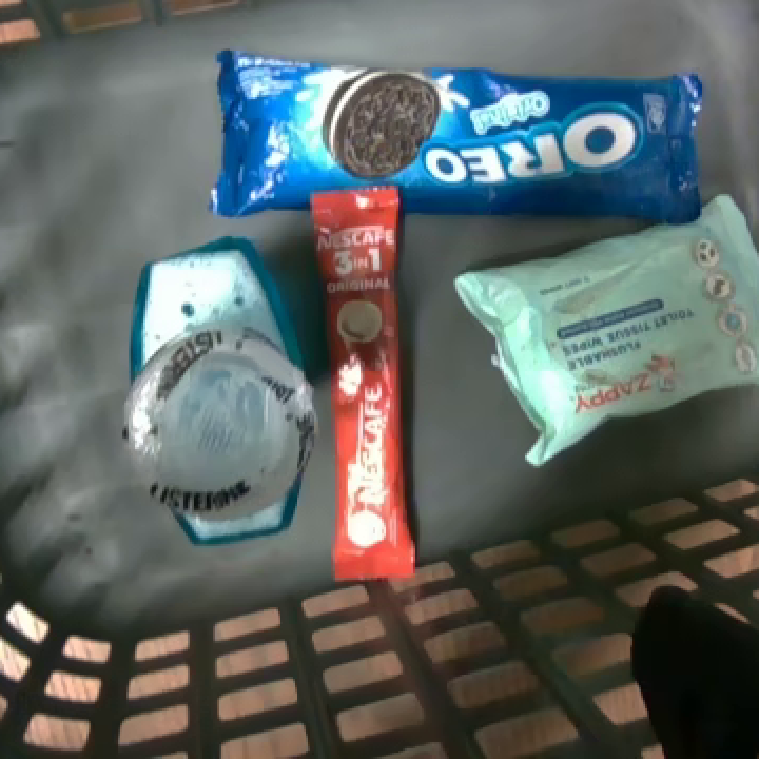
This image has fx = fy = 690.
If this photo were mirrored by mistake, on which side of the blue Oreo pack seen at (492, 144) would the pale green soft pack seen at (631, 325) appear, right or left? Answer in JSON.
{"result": "left"}
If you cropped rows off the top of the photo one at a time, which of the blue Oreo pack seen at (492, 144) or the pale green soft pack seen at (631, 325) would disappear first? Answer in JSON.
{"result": "the blue Oreo pack"}
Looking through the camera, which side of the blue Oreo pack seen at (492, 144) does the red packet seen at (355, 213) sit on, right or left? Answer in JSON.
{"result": "left"}
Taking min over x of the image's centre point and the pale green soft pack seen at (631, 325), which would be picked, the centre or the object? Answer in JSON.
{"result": "the centre"}
